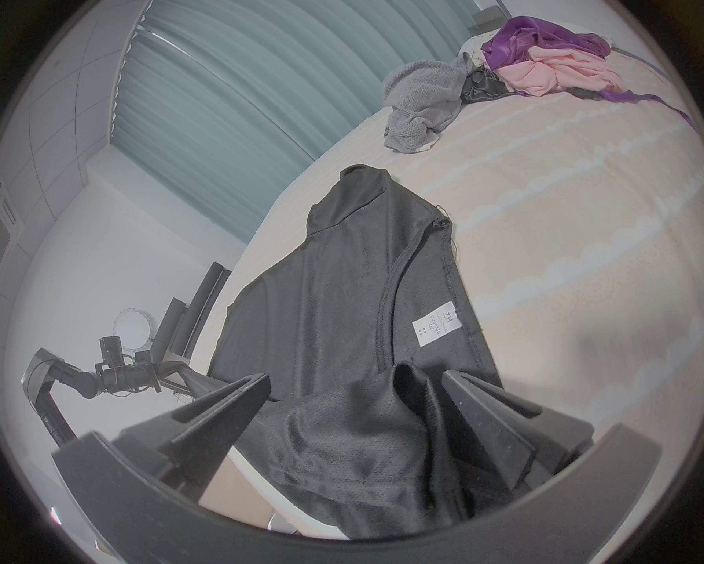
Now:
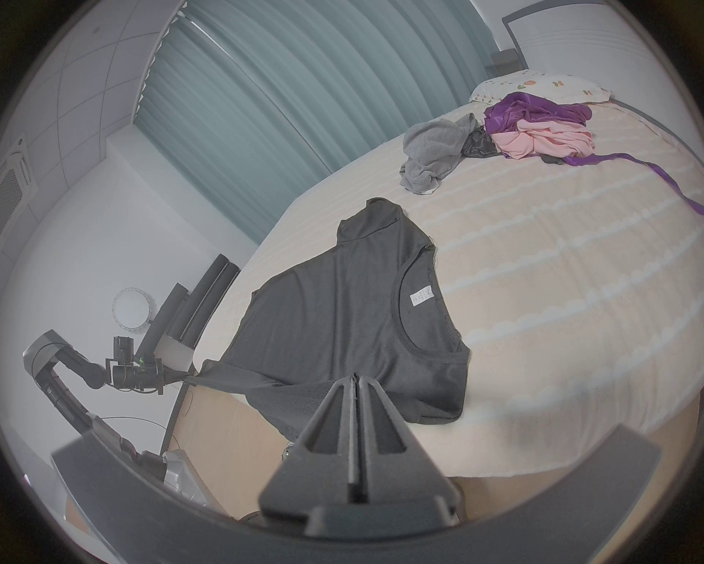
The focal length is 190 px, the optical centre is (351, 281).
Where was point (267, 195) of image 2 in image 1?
[253, 195]
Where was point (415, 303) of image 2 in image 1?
[423, 340]
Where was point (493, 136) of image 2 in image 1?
[500, 71]
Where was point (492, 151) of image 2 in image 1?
[503, 91]
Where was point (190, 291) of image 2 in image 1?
[188, 304]
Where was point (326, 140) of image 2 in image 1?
[306, 127]
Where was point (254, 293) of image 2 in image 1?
[228, 308]
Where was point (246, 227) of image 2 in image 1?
[238, 231]
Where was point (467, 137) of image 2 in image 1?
[465, 79]
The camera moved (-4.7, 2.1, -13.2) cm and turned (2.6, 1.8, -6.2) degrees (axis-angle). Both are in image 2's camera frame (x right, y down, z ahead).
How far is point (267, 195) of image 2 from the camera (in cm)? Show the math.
In image 1: (253, 195)
Lens distortion: too large to triangulate
Estimated depth ≈ 193.8 cm
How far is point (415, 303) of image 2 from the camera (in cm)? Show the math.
In image 1: (423, 340)
Lens distortion: small
Corrected for the turn = (423, 340) rotated by (-2.6, -1.8, 6.2) degrees = (410, 356)
Parallax in y = 356 - 303 = 53 px
Pixels from centre = 356 - 281 = 75 px
Depth = (focal length * move down - pixels from centre * move ahead) / parallax = (190 * 2.1 - 75 * (-13.2)) / 53 = (399 - (-990)) / 53 = 1389 / 53 = 26.2 cm
